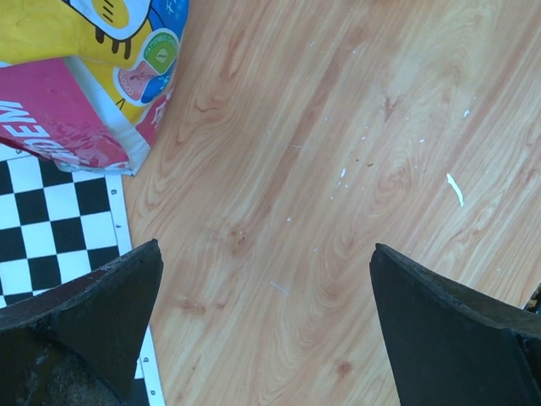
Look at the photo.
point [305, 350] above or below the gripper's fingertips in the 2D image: Below
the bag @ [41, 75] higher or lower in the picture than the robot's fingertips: Higher
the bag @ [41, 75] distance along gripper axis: 105 mm
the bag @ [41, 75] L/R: Left
